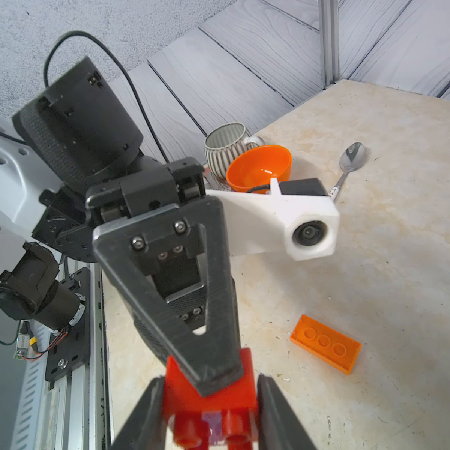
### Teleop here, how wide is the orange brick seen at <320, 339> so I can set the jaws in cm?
3.1

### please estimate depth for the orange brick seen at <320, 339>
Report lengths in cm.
26.6

